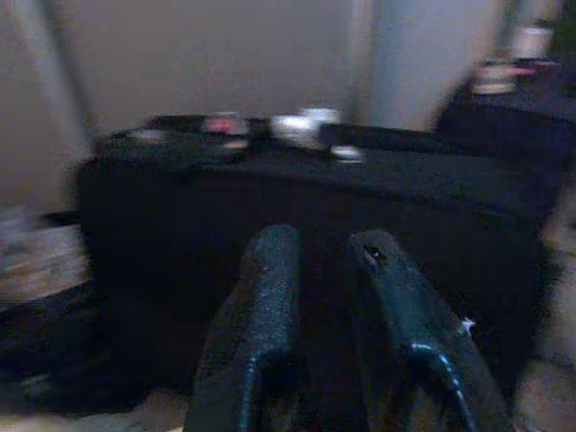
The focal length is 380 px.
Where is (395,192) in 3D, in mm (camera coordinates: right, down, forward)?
(115, -25, 410)

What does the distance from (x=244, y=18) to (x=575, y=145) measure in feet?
1.78

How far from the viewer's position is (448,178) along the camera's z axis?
17.01 inches

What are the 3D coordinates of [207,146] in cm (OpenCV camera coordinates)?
(-10.8, -9.3, 51.6)

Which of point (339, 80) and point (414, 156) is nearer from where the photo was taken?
point (414, 156)

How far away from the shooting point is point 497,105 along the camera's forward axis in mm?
570

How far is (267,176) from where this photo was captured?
44.0cm

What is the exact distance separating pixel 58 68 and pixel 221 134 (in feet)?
1.45

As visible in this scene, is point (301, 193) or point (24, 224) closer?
point (301, 193)

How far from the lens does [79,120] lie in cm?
82.0

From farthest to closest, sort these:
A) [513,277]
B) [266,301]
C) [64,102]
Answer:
[64,102], [513,277], [266,301]

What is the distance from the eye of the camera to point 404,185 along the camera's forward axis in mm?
420

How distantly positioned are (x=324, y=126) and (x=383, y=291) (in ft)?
1.52

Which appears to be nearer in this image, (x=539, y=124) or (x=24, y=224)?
(x=539, y=124)

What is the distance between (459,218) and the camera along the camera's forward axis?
0.40m

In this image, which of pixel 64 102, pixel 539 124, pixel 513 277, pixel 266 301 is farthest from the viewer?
pixel 64 102

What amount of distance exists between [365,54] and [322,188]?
12.39 inches

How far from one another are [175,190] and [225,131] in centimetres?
14.3

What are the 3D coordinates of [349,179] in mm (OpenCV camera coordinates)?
(68, -40, 428)

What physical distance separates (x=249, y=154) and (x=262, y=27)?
0.27 metres

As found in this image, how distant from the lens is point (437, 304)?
2.59 inches

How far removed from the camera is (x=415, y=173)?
44.5 centimetres

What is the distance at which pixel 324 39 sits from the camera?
2.033ft
